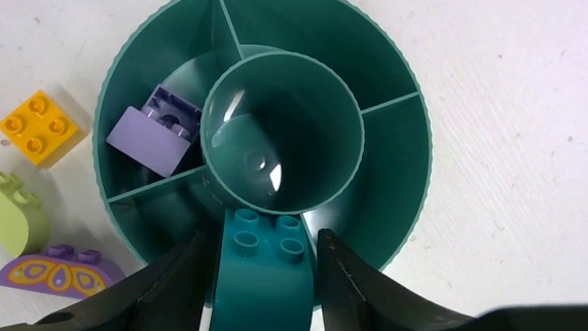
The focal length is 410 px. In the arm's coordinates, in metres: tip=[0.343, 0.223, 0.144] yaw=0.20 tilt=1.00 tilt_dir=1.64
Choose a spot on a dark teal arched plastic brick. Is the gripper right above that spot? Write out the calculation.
Dark teal arched plastic brick: pixel (259, 288)
Spot straight below the gripper: (262, 240)
Offset right in the picture ≈ -0.004 m
Offset up in the picture ≈ -0.015 m
Picture right, in the arm's axes = (cos(yaw), sin(yaw)) = (cos(0.20), sin(0.20)) = (0.980, 0.199)
Picture up, in the arm's axes = (-sin(yaw), cos(yaw)) = (-0.199, 0.980)
Move = offset right × picture right + offset up × picture up = -0.004 × (0.980, 0.199) + (-0.015) × (-0.199, 0.980) = (-0.001, -0.015) m
New position = tip + move = (0.343, 0.223) + (-0.001, -0.015) = (0.342, 0.208) m
Length of the move = √((-0.001)² + (-0.015)²) = 0.015 m
Lined up (within 0.02 m)? 0.015 < 0.02, so yes
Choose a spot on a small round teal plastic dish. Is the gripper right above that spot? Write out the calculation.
Small round teal plastic dish: pixel (299, 15)
Spot straight below the gripper: (262, 240)
Offset right in the picture ≈ 0.025 m
Offset up in the picture ≈ 0.109 m
Picture right, in the arm's axes = (cos(yaw), sin(yaw)) = (cos(0.20), sin(0.20)) = (0.980, 0.199)
Picture up, in the arm's axes = (-sin(yaw), cos(yaw)) = (-0.199, 0.980)
Move = offset right × picture right + offset up × picture up = 0.025 × (0.980, 0.199) + 0.109 × (-0.199, 0.980) = (0.003, 0.112) m
New position = tip + move = (0.343, 0.223) + (0.003, 0.112) = (0.346, 0.335) m
Length of the move = √(0.003² + 0.112²) = 0.112 m
Lined up (within 0.02 m)? 0.112 ≥ 0.02, so no
